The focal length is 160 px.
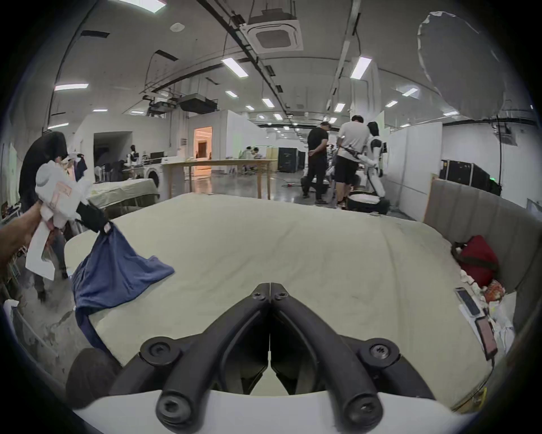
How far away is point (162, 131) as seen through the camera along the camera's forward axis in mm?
5737

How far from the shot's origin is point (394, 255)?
0.489m

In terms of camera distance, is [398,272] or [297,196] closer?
[398,272]

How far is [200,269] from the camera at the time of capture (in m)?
0.408

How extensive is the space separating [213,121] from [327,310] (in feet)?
26.448

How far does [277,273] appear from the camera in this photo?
41.8 centimetres

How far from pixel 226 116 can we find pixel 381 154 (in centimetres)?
649.8

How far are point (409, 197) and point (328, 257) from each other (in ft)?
9.958

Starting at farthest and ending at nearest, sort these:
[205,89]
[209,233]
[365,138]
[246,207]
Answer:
[205,89]
[365,138]
[246,207]
[209,233]

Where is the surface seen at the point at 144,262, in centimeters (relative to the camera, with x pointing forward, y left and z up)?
(34.9, 35.7, -12.9)

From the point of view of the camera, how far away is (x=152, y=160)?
7.110ft

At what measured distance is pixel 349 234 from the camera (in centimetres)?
67.4

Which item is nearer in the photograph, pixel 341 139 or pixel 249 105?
pixel 341 139

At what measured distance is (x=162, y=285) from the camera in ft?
1.065

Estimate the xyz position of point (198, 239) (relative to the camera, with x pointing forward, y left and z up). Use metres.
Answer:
(0.574, 0.282, -0.085)

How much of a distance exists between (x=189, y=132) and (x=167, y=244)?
8.446 meters

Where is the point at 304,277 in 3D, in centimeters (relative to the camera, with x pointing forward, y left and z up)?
(40.4, -8.9, -16.2)

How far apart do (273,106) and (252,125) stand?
170.3cm

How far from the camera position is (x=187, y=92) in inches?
213.06

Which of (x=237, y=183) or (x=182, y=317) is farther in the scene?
(x=237, y=183)

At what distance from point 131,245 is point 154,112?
8.301 meters

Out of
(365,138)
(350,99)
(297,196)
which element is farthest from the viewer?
(350,99)

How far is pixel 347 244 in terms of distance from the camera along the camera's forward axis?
0.579 m
